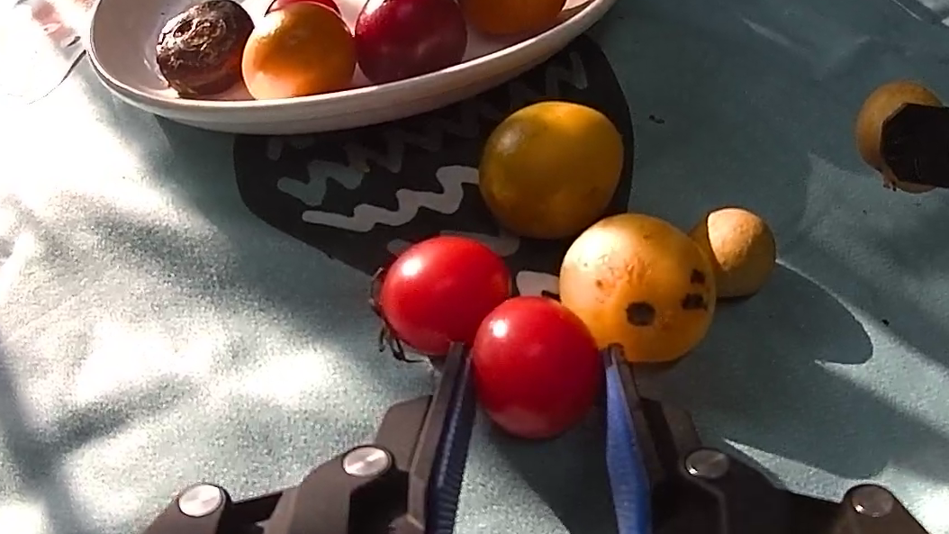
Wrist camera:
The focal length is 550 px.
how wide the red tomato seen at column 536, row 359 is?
3.0 centimetres.

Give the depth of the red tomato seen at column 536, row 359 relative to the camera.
11.1 centimetres.

